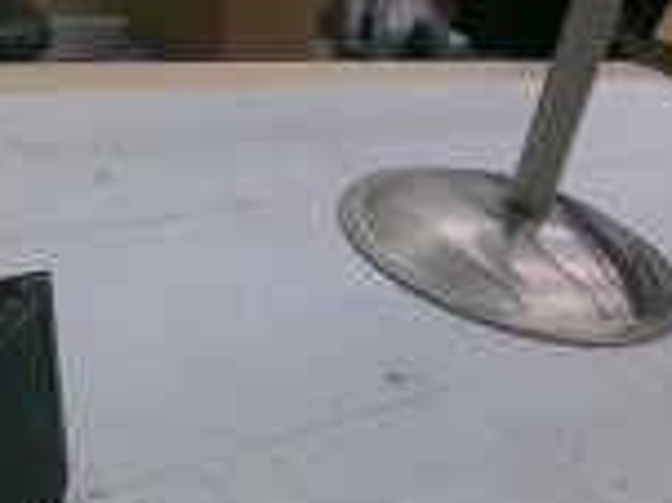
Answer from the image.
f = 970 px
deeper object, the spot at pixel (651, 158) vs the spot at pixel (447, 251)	the spot at pixel (651, 158)
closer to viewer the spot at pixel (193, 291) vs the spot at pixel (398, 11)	the spot at pixel (193, 291)
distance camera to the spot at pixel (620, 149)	57.0 cm
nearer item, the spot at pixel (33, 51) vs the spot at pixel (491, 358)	the spot at pixel (491, 358)
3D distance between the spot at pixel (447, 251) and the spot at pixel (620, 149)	23.6 cm
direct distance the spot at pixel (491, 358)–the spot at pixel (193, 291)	10.3 cm
